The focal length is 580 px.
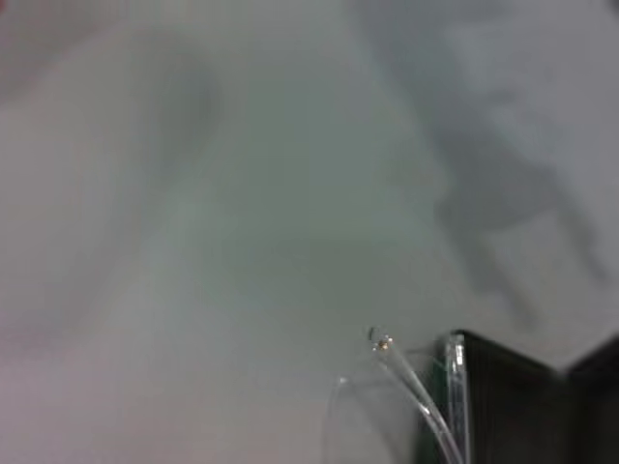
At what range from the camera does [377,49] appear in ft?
1.212

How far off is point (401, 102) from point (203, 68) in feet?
0.396

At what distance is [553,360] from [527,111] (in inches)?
6.67

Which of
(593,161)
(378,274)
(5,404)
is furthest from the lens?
(593,161)

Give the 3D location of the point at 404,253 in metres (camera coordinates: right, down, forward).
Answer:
(0.047, 0.011, 0.312)

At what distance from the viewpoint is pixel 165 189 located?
27.9 centimetres

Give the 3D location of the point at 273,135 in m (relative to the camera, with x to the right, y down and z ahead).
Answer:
(-0.023, -0.053, 0.316)

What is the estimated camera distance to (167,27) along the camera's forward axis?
319 millimetres

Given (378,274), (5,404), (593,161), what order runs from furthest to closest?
(593,161), (378,274), (5,404)

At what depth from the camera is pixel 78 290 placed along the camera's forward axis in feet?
0.815

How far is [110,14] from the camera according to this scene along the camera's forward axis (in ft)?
1.015

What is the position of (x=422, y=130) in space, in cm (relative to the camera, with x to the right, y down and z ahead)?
(6.4, -6.3, 35.6)

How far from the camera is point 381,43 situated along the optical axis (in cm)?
37.2

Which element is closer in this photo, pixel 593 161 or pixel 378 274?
pixel 378 274

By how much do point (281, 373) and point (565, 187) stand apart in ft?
0.748

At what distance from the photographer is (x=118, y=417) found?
0.780ft

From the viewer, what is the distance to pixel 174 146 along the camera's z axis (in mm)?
290

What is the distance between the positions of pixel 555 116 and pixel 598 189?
0.058 m

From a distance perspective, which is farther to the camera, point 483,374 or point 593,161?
point 593,161

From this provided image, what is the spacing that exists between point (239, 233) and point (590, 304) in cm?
20.7

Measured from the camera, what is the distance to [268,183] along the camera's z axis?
11.88 inches

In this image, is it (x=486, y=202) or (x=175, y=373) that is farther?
(x=486, y=202)

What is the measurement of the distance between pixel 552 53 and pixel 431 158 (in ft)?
0.507
